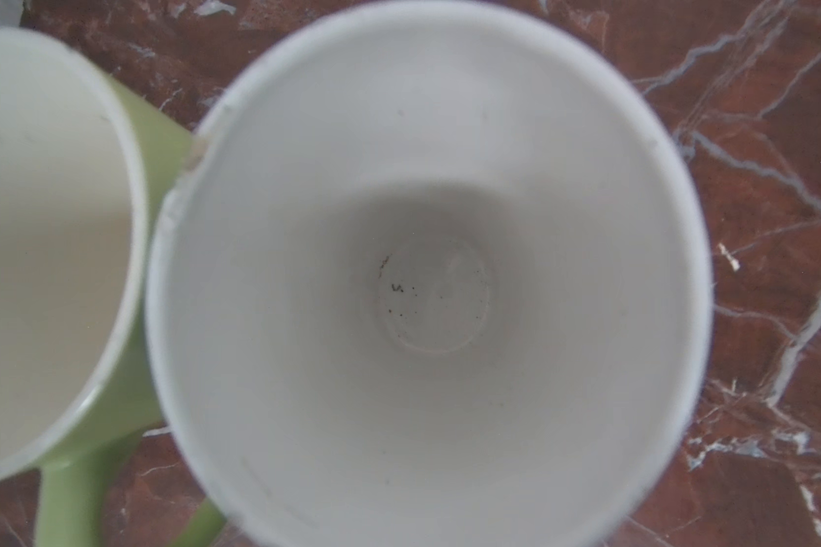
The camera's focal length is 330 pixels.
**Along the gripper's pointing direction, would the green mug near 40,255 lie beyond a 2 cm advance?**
yes

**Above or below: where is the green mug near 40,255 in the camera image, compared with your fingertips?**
above

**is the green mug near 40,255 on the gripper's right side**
no

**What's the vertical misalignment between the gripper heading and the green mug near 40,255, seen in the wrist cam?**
up: 5.3 cm

